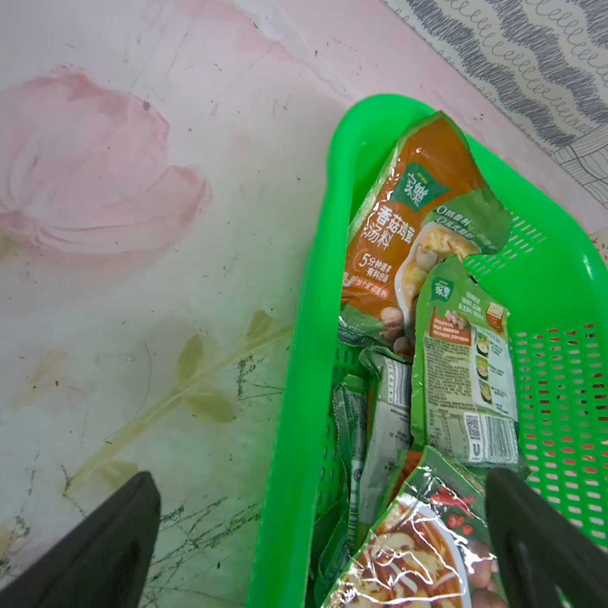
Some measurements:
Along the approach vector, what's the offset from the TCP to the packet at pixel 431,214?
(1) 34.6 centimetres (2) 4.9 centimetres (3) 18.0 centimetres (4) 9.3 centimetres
3
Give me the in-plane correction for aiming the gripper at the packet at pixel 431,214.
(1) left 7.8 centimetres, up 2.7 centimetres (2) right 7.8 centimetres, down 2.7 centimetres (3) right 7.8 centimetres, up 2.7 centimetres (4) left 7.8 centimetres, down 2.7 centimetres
3
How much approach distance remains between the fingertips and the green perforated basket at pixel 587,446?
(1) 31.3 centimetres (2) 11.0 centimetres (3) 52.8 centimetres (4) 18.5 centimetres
2
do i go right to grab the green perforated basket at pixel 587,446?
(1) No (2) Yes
2
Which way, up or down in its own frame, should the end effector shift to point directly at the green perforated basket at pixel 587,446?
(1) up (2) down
2
